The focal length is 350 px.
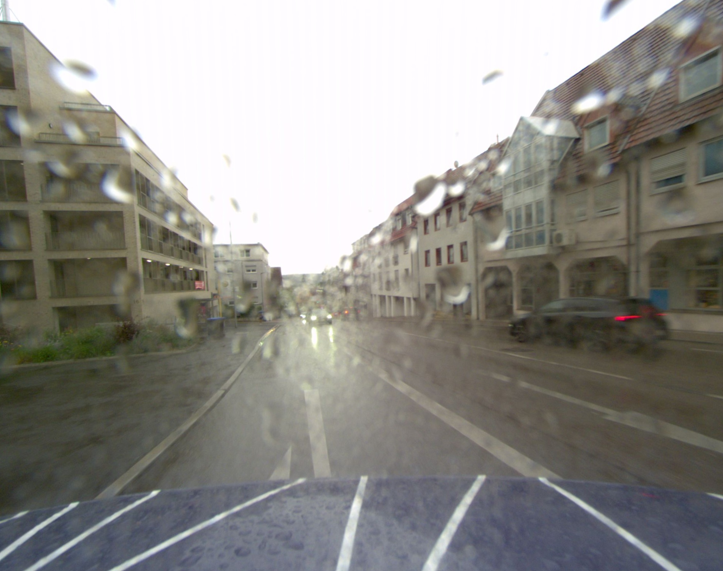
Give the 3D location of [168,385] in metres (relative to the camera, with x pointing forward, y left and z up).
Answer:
(7.89, 4.40, -2.30)

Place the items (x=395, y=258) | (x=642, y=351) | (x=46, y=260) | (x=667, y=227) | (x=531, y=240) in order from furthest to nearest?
(x=395, y=258)
(x=46, y=260)
(x=531, y=240)
(x=667, y=227)
(x=642, y=351)

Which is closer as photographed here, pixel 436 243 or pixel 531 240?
pixel 531 240

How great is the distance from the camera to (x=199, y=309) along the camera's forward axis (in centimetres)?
2587

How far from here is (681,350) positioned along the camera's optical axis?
7.26m

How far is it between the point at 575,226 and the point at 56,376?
1960cm

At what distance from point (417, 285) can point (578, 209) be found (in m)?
18.4

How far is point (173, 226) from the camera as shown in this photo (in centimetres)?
3028

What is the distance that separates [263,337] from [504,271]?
15.6 meters

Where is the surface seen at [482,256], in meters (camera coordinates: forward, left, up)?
(22.03, -7.70, 1.77)

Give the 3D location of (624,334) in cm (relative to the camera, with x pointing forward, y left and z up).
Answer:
(791, -608, -113)

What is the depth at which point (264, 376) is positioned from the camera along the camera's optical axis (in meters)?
8.37

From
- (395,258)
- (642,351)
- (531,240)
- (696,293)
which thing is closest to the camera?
(642,351)

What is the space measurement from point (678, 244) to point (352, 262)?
4955cm

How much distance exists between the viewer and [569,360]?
8.25 meters

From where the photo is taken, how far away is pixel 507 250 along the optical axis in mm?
19008

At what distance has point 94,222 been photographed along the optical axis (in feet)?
79.3

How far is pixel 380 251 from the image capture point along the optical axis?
145 feet

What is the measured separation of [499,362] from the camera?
8302 mm

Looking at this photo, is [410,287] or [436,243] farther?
[410,287]

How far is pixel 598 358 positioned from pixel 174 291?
29.9 m

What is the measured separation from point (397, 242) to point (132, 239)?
2356 centimetres

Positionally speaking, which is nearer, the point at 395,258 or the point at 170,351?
the point at 170,351
